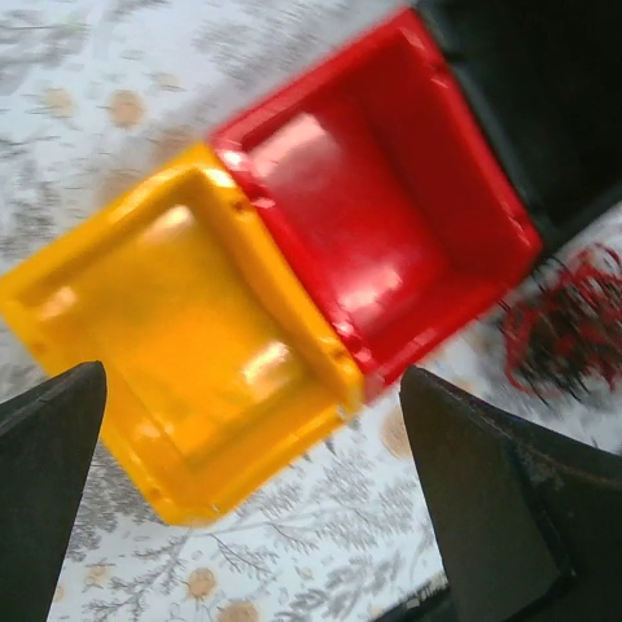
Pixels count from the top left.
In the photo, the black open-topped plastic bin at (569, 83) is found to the right of the gripper.
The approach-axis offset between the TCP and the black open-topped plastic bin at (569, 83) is 0.24 m.
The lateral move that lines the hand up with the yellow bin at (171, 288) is 0.05 m left.
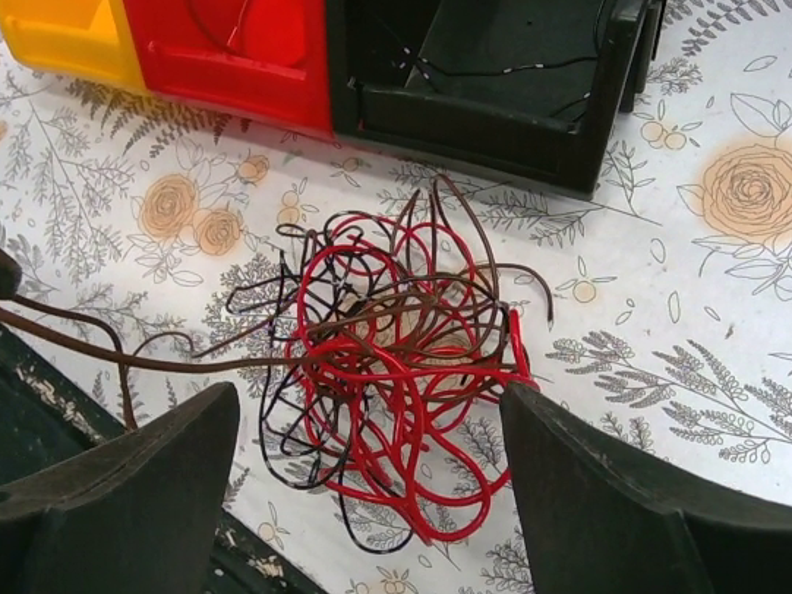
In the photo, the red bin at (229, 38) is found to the left of the gripper.
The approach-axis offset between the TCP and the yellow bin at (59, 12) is 0.30 m.
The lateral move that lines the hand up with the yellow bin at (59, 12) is 0.20 m left.
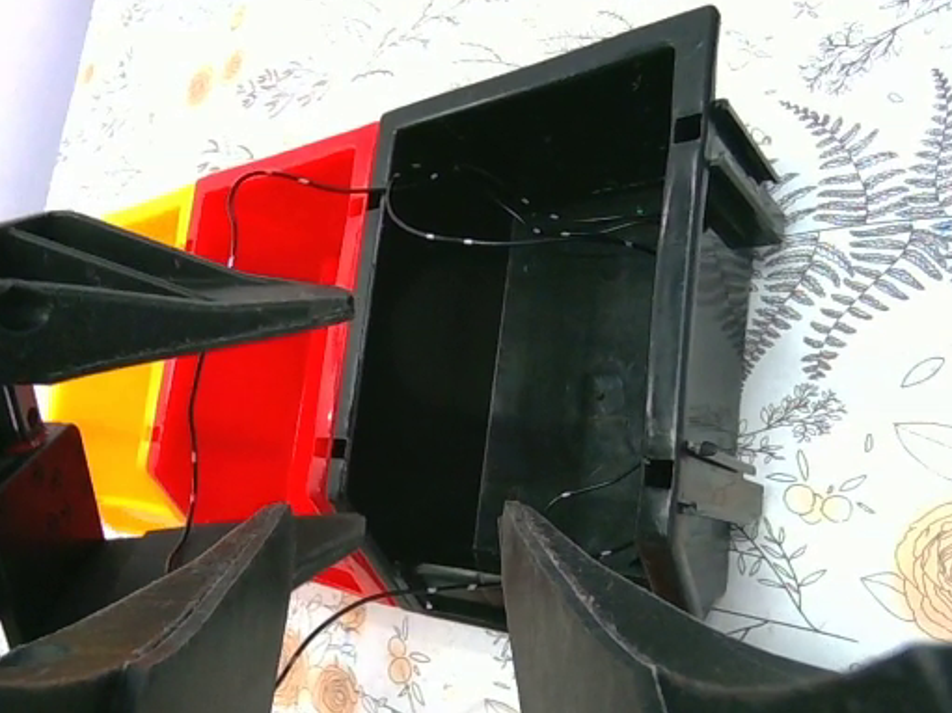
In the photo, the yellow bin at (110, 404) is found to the left of the gripper.
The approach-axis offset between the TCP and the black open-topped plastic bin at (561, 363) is 0.12 m.
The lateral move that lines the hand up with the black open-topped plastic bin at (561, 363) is 0.06 m right.
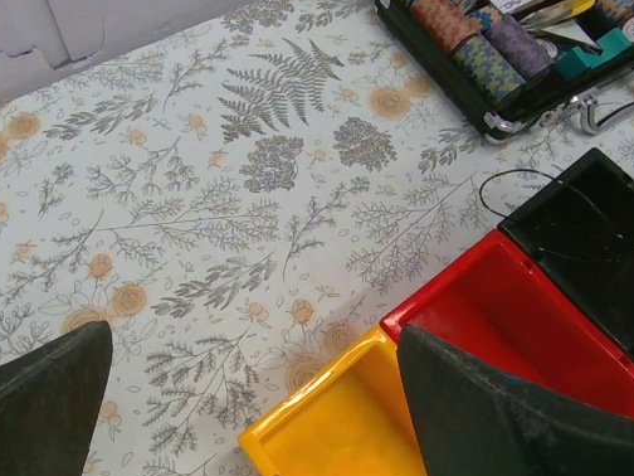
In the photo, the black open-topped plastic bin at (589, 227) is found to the right of the gripper.
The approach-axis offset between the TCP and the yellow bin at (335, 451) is 0.05 m.
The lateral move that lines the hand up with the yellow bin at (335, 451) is 0.06 m right.
